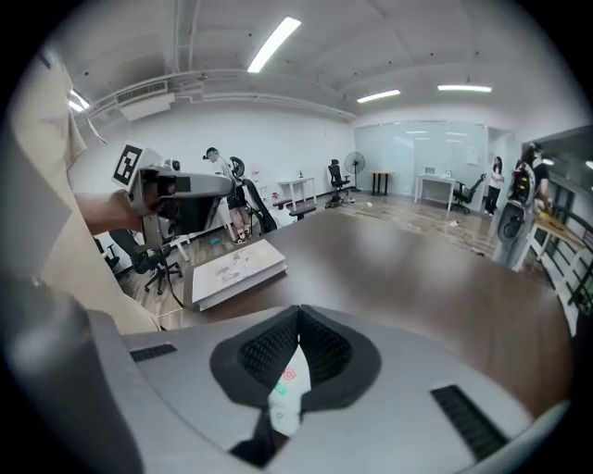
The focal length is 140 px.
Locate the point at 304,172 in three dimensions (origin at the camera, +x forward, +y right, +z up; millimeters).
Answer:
(3977, 101, 1976)

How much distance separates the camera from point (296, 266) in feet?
1.385

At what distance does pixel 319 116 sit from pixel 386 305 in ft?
17.250

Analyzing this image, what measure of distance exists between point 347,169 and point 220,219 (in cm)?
457.9

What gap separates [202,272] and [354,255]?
484 mm

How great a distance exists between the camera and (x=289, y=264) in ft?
1.425

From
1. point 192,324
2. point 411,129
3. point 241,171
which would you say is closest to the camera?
point 192,324

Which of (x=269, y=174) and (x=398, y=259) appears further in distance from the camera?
(x=269, y=174)

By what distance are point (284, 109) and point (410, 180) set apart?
4.259 meters

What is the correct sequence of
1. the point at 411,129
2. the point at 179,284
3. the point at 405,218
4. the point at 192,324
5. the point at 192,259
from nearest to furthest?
1. the point at 192,324
2. the point at 179,284
3. the point at 192,259
4. the point at 405,218
5. the point at 411,129

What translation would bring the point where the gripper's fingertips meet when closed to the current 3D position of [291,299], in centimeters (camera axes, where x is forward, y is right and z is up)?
(20.7, -1.6, -9.2)

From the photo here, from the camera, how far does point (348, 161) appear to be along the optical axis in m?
4.620

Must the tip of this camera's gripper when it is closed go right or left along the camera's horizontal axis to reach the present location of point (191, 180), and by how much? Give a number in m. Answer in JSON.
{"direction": "left", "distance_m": 0.135}

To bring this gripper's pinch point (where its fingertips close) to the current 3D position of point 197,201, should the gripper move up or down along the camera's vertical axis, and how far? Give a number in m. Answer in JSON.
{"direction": "up", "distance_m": 0.109}

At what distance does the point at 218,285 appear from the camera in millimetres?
324

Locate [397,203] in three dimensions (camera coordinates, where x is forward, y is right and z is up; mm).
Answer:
(3248, 2556, 936)

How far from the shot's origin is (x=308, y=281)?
358 millimetres

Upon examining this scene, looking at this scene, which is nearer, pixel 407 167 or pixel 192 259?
pixel 192 259

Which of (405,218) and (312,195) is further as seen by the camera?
(312,195)

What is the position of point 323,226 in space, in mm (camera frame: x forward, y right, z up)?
(653, 108, 56)

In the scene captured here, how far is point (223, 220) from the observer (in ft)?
10.349

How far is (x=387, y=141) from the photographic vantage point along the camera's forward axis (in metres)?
3.603

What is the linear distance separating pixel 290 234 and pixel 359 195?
14.037 ft

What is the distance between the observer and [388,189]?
4.232 m

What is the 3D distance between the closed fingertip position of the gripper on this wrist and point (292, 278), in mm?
279

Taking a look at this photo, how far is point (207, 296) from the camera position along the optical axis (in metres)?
0.292

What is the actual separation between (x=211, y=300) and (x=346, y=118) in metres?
6.323
